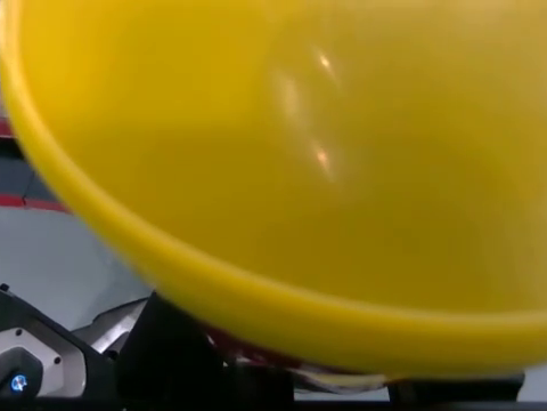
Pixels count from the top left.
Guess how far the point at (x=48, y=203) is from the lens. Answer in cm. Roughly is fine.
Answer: 114 centimetres, roughly.
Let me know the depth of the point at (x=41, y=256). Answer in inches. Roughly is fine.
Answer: 44 inches or so.
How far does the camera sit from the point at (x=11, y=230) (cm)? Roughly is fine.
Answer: It's roughly 117 centimetres from the lens.
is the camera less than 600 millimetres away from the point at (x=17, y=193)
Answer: no
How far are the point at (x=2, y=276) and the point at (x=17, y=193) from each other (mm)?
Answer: Estimated: 257 millimetres.
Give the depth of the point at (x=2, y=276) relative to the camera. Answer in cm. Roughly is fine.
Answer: It's 111 centimetres away.
